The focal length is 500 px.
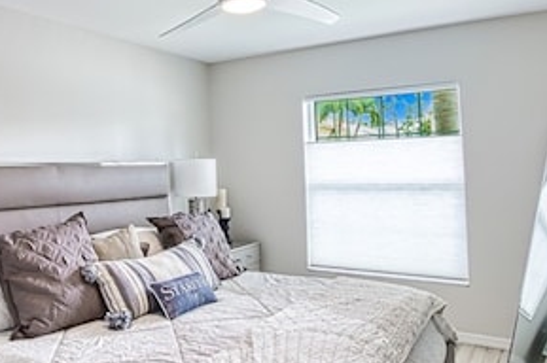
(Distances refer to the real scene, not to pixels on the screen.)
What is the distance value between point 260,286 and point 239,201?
7.25ft

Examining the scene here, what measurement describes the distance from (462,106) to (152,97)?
2.65 m

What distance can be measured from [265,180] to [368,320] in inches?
112

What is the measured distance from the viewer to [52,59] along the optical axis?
139 inches

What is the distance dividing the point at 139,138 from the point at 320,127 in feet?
5.71

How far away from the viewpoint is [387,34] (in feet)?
14.5

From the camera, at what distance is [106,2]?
320 centimetres

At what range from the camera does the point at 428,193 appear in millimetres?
4482

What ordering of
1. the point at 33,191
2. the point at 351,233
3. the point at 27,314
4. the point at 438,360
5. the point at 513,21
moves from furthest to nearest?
1. the point at 351,233
2. the point at 513,21
3. the point at 33,191
4. the point at 438,360
5. the point at 27,314

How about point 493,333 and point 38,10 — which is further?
point 493,333

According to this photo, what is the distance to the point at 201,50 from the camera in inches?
182

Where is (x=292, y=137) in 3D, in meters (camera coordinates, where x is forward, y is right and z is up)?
(4.90, 0.15, 0.44)

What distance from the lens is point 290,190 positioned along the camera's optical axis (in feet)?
16.2

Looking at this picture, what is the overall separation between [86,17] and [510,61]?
324 cm

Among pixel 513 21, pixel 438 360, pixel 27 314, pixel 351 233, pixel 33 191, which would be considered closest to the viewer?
pixel 27 314

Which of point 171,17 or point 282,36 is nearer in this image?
point 171,17

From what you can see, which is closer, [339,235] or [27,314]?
[27,314]

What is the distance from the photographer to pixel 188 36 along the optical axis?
4.14 metres

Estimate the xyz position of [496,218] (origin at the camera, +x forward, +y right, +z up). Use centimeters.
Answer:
(418, 172, -29)

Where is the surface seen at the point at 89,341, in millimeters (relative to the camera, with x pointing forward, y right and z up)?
(2121, -819, -703)

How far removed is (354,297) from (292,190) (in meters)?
2.30

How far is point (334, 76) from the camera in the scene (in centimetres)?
468

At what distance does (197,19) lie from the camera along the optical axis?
8.84ft
